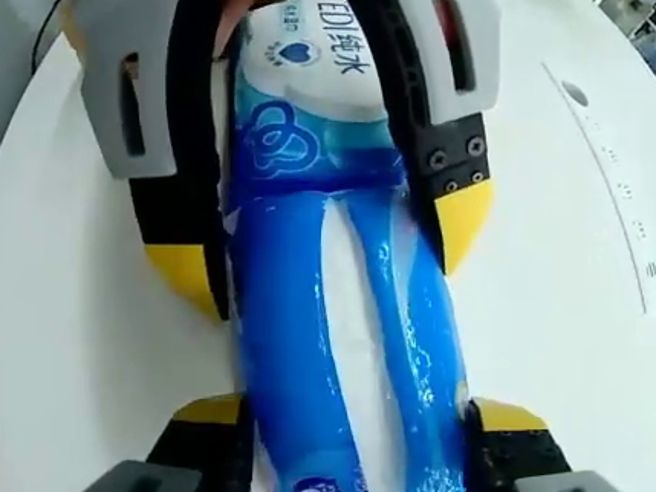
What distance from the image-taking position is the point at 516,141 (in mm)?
211

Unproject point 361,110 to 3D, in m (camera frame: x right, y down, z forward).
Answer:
(0.012, -0.053, 0.117)

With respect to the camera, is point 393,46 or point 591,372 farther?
point 591,372

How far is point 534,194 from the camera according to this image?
19.6 centimetres

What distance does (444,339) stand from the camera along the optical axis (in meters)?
0.098

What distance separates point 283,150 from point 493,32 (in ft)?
0.276

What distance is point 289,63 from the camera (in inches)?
4.73

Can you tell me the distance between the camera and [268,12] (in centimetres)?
13.6

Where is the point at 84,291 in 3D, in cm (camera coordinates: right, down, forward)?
(-14.0, 2.5, 14.5)

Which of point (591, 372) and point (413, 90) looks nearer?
point (413, 90)

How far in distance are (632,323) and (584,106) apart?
243 millimetres

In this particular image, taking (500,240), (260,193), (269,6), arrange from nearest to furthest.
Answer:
(260,193)
(269,6)
(500,240)

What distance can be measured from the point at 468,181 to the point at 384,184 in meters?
0.039

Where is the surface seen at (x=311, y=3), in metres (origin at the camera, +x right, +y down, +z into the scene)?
(-0.013, -0.136, 0.144)

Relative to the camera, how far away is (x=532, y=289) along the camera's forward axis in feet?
0.565

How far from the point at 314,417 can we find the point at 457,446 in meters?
0.049

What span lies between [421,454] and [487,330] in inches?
3.94

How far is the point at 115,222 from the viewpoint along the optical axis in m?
0.159

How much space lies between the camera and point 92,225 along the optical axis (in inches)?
6.18

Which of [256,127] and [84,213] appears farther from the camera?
[84,213]

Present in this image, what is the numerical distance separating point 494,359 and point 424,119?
14.3cm

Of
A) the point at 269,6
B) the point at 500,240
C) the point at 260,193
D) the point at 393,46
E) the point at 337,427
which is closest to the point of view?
the point at 393,46

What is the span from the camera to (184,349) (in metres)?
0.143
